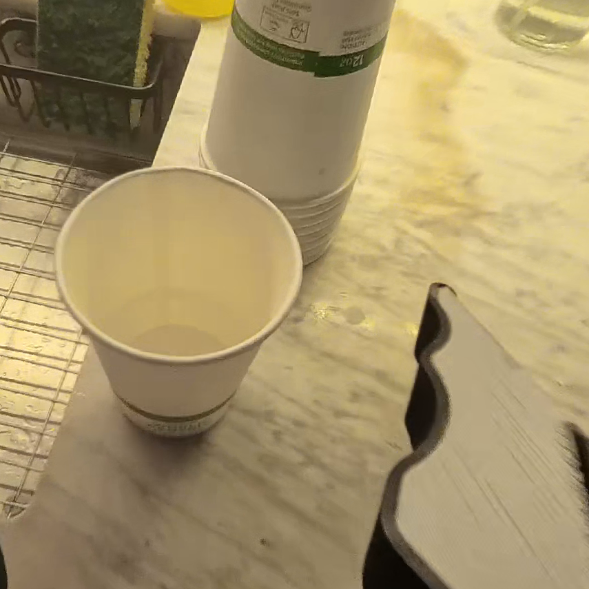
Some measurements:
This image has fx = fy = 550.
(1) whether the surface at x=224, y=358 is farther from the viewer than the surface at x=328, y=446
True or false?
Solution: False.
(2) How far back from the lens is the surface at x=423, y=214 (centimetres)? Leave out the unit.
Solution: 39.3
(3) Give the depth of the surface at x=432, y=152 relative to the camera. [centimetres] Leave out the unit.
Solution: 43.0
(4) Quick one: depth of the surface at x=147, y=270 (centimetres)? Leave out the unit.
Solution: 25.2
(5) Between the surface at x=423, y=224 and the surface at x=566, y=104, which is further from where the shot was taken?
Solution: surface at x=566, y=104
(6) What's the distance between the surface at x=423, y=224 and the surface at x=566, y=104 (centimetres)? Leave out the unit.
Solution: 18.8
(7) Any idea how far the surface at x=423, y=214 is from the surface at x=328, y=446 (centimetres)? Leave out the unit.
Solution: 17.9
